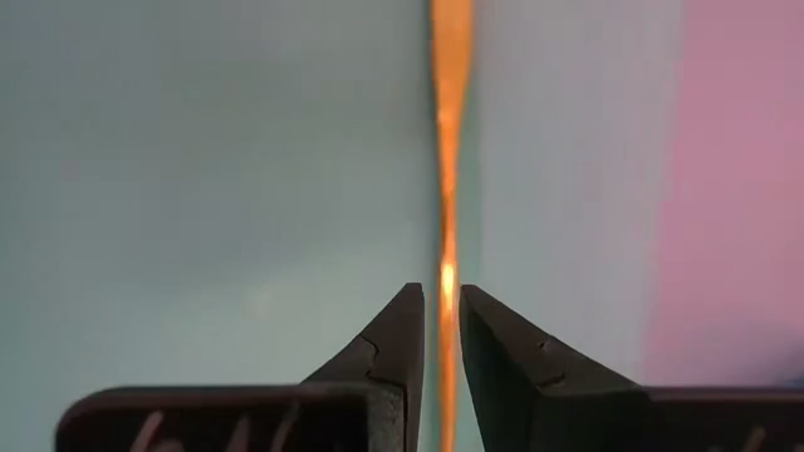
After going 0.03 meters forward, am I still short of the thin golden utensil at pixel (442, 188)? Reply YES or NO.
YES.
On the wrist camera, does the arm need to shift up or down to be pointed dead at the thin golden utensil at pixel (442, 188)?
Go up.
